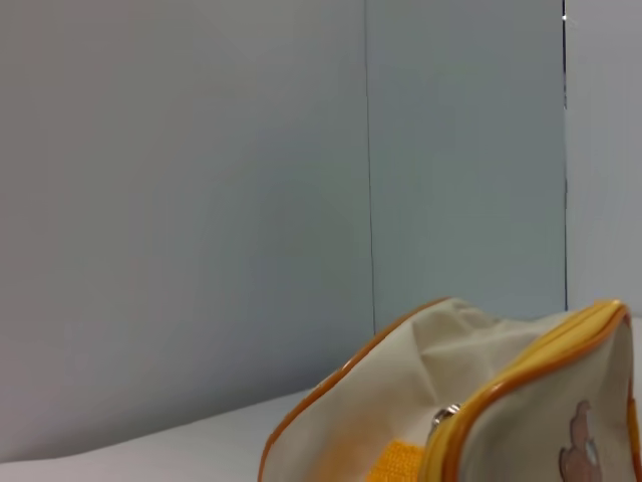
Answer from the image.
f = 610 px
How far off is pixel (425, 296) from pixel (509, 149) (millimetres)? Around 264 millimetres.
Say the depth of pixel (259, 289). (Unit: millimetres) Around 582 millimetres.
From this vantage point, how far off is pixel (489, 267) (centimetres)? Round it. Around 83 centimetres.
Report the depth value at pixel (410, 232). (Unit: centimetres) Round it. Around 72 centimetres.
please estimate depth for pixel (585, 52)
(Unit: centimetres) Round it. Around 90 centimetres.
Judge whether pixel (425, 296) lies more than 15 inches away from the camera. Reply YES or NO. YES.
